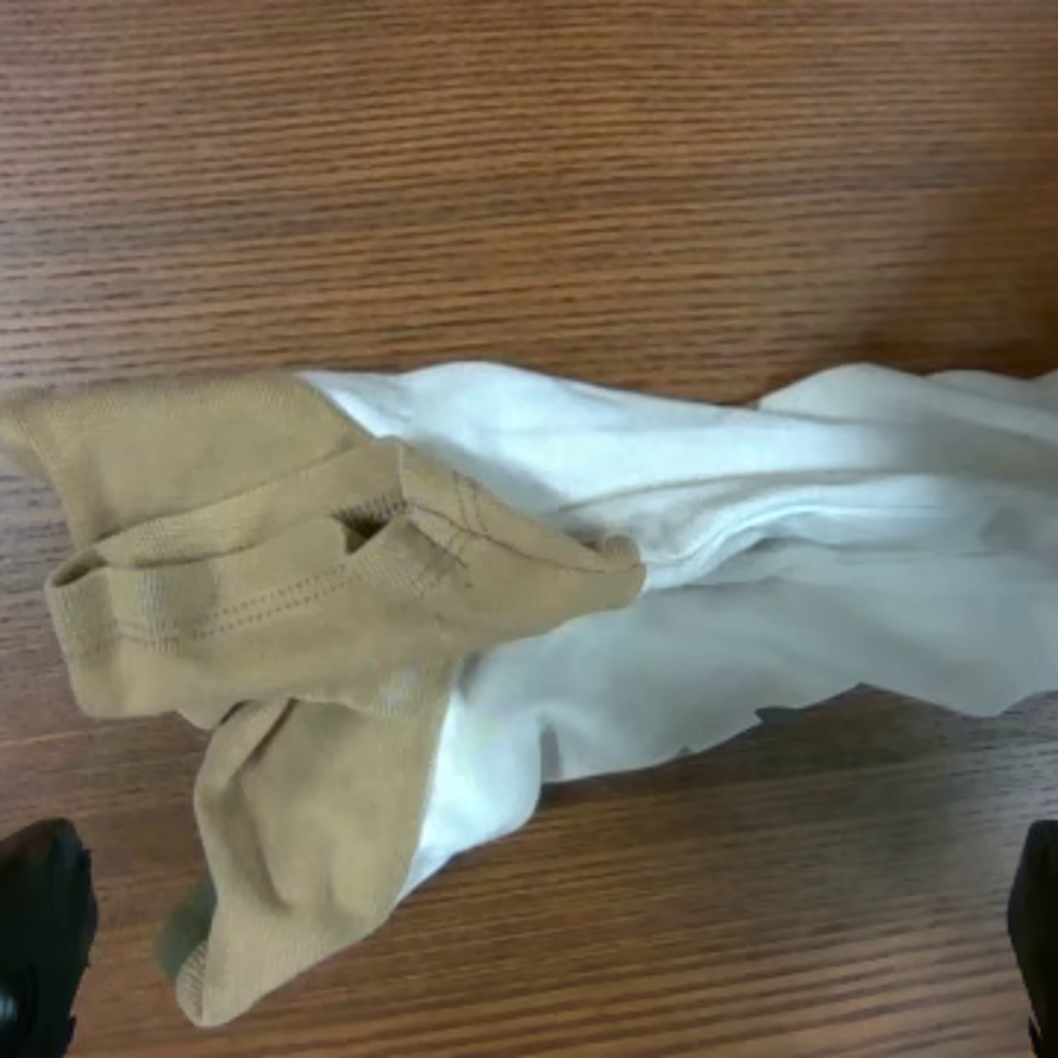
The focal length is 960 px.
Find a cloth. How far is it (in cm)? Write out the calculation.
Pixel: (295, 571)
Edges: (98, 716), (625, 541)
Apparent span = √((625 − 98)² + (716 − 541)²) = 555 px
Real span ≈ 11.0 cm
Distance = focal length × real span ÷ apparent span = 960 × 11.0 ÷ 555 = 19.0 cm
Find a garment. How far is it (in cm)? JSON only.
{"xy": [959, 539], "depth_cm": 21.2}
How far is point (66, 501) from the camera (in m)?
0.186
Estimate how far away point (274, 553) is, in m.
0.184
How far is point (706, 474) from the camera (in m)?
0.200
